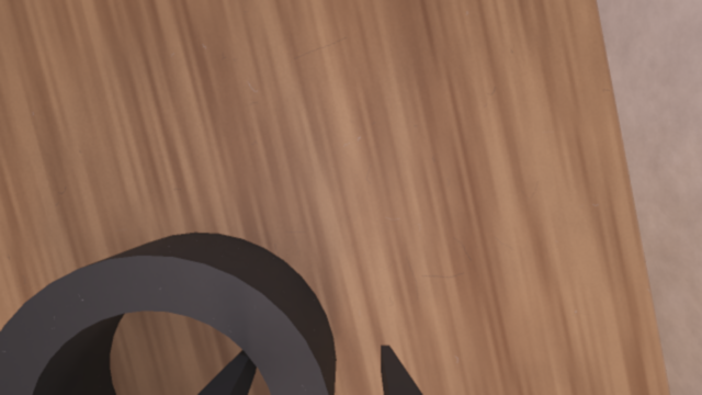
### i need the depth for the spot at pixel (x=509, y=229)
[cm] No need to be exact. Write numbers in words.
Eighteen centimetres

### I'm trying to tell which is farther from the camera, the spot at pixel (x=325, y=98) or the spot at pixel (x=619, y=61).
The spot at pixel (x=619, y=61)

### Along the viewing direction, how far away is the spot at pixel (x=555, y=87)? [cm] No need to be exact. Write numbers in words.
Eighteen centimetres

